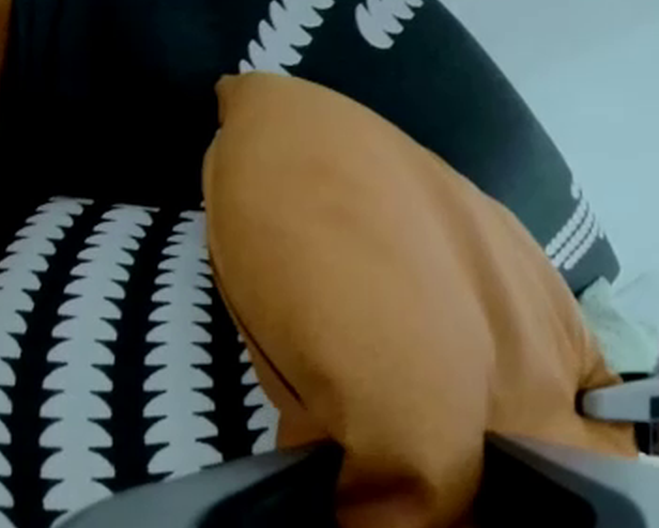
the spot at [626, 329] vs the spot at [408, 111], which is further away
The spot at [626, 329].

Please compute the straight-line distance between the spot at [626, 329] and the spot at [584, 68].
About 31.8 inches.

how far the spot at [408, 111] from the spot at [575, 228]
About 21.5 inches.

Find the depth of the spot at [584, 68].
About 12.9 inches.

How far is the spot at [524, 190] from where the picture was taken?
About 16.9 inches.

